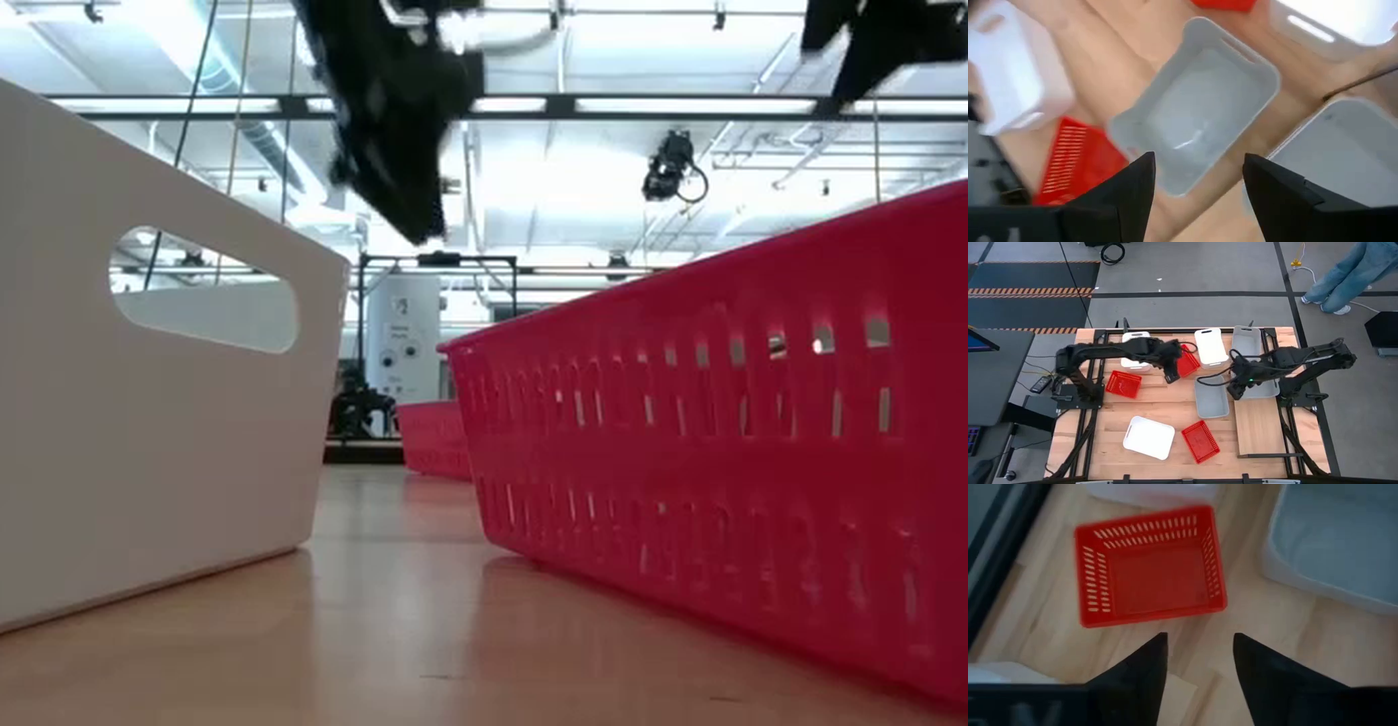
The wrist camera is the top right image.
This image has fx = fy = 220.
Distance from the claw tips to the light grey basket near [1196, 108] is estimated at 23.7 centimetres.
